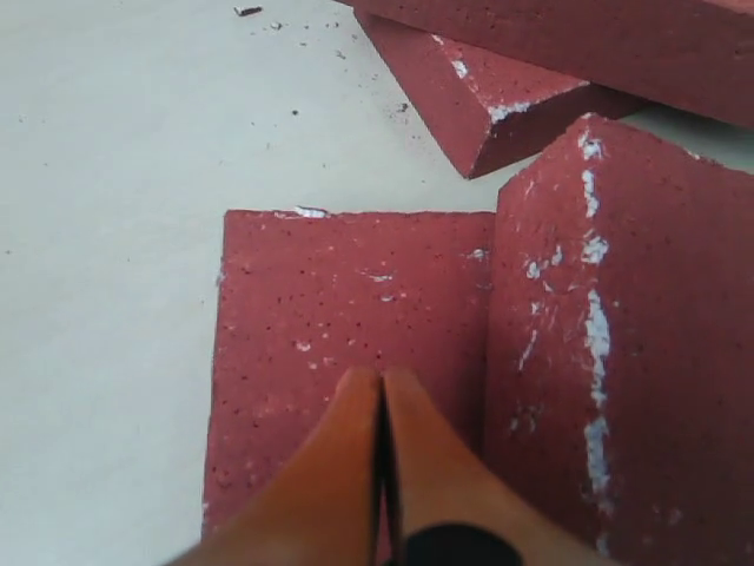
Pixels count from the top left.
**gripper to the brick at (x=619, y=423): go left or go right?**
right

